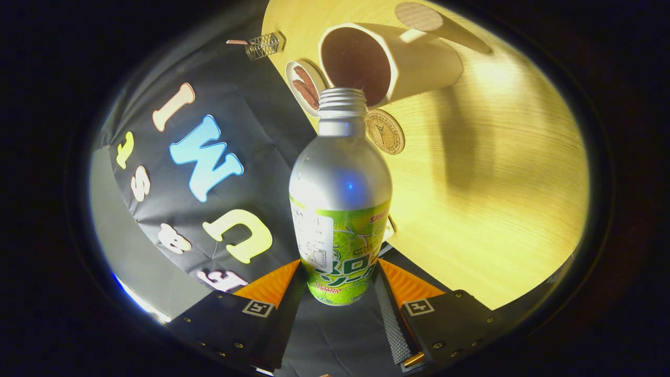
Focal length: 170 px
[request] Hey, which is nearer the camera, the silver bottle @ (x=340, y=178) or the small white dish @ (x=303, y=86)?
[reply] The silver bottle is closer.
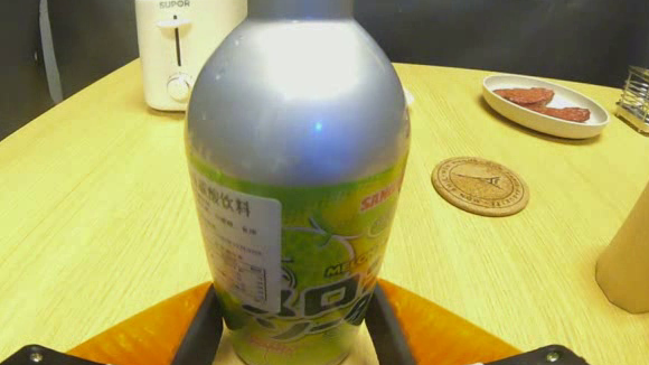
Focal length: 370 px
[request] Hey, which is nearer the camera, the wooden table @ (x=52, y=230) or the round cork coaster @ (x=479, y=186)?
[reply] The wooden table is closer.
